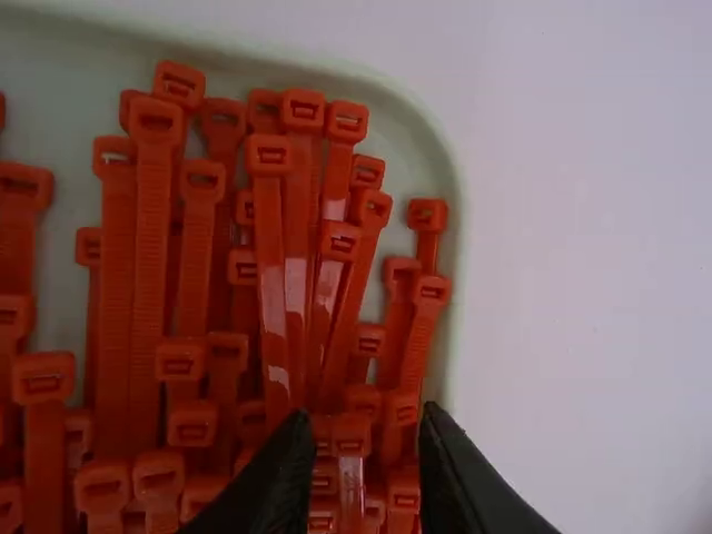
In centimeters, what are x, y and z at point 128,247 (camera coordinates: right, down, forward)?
(-4.8, -0.5, 8.7)

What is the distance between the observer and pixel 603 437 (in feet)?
0.50

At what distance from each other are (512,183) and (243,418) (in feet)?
0.33

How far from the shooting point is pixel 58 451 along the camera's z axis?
0.08 m

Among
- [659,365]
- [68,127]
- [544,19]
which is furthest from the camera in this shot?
[659,365]

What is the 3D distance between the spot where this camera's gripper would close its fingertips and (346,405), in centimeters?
1.1

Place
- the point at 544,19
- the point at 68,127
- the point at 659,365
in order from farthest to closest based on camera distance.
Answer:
the point at 659,365
the point at 544,19
the point at 68,127

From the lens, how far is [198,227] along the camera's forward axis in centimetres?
9.0

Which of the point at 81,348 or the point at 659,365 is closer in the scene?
the point at 81,348

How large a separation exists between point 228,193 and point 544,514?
5.70 inches

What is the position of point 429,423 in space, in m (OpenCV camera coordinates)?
(0.013, 0.030, 0.085)

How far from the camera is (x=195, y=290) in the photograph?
9.1 centimetres

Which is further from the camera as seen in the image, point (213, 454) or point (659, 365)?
point (659, 365)

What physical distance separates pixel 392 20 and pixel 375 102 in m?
0.03

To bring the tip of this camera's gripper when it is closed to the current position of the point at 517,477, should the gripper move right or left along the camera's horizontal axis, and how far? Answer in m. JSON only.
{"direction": "right", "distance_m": 0.049}

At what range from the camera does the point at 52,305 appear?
0.289 ft

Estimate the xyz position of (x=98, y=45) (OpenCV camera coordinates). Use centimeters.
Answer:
(-5.3, -4.5, 8.5)

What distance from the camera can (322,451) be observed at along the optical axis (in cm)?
9.9

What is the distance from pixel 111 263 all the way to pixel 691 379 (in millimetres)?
200

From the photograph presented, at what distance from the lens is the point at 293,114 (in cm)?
9.4

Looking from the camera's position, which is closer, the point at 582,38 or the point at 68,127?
the point at 68,127

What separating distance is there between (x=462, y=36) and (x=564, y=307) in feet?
0.29

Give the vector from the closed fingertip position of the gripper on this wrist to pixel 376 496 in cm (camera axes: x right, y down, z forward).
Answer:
(0.2, 2.0, 0.9)

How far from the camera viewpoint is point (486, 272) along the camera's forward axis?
0.13m

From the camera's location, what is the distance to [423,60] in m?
0.12

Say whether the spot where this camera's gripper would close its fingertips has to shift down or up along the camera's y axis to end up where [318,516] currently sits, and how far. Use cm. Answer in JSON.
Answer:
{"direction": "down", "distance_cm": 2.3}

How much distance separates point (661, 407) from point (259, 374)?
0.500ft
